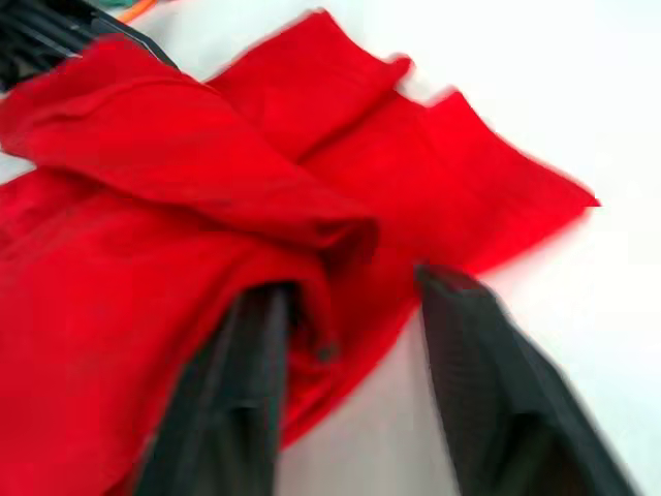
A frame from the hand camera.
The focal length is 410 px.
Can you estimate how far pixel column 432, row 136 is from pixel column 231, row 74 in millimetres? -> 99 mm.
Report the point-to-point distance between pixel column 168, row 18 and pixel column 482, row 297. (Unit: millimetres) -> 320 mm.
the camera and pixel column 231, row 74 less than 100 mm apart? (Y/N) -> N.
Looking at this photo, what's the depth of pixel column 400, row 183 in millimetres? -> 130 mm.
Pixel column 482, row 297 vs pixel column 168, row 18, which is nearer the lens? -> Pixel column 482, row 297.
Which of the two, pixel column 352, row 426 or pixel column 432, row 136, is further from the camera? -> Pixel column 432, row 136.
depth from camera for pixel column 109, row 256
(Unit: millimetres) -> 98 mm.
